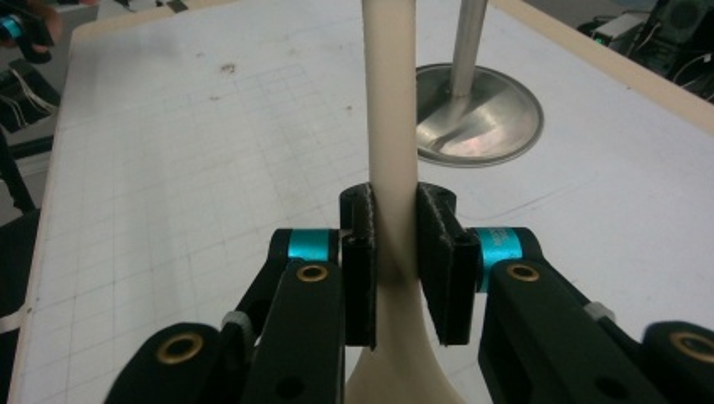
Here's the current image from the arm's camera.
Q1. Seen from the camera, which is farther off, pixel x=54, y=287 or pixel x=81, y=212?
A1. pixel x=81, y=212

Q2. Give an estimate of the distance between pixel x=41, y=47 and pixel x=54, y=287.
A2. approximately 0.226 m

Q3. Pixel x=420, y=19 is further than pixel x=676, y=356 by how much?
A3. approximately 0.398 m

